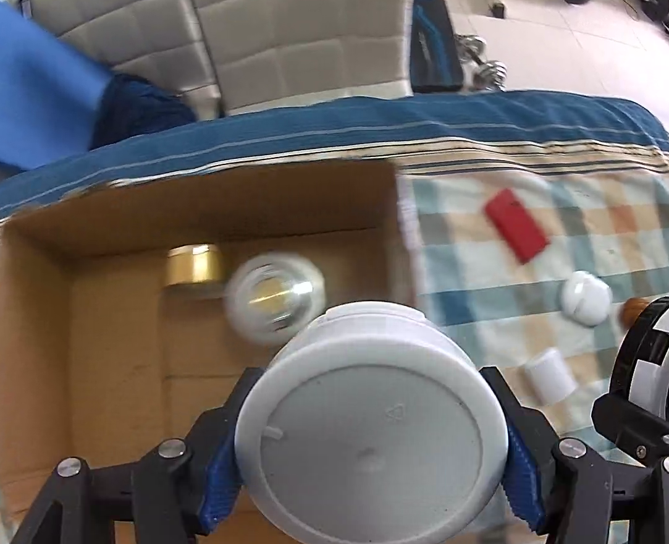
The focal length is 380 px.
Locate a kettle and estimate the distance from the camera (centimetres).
I can't see the kettle here.
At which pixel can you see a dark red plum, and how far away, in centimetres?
I don't see any dark red plum in this image.
Give a pixel on a cardboard box, and its distance along the optical axis in centimetres.
<120, 347>, 31 centimeters
